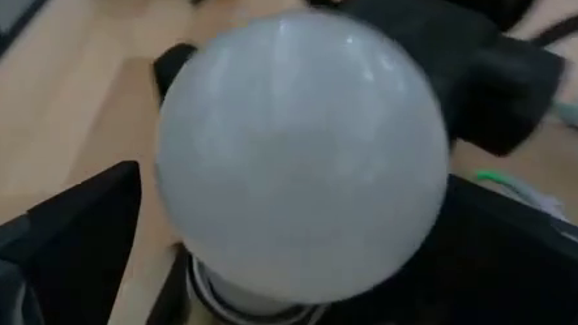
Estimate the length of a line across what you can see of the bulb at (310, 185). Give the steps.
Real size ≈ 5.4 cm
Edge pixels: (258, 20), (346, 299)
Size in the image = sqrt((346 - 258)^2 + (299 - 20)^2) = 293 px
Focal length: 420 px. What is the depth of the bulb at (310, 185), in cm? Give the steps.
Depth = focal length * real size / size in the image = 420 * 5.4 / 293 = 7.7 cm
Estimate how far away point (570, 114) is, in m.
0.253
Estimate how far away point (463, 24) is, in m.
0.126
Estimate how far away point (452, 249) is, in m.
0.085
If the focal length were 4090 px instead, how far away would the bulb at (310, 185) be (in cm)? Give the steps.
Depth = focal length * real size / size in the image = 4090 * 5.4 / 293 = 75.4 cm
